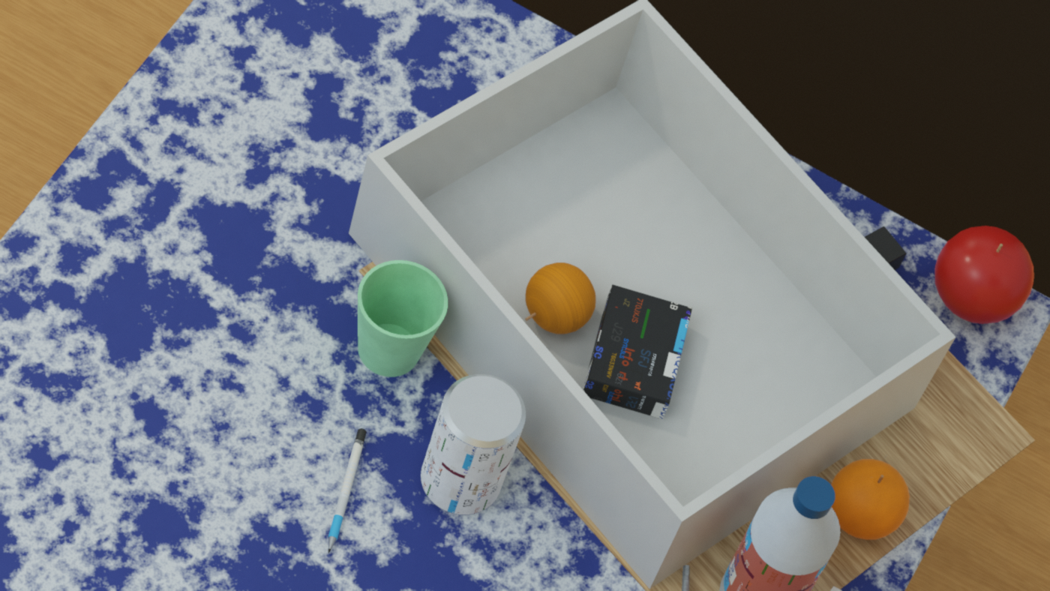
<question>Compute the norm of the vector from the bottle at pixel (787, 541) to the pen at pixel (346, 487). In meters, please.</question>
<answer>0.4</answer>
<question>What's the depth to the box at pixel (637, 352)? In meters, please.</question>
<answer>2.6</answer>
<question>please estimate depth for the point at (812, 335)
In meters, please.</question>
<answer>2.7</answer>
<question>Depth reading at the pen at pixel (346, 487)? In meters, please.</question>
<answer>2.5</answer>
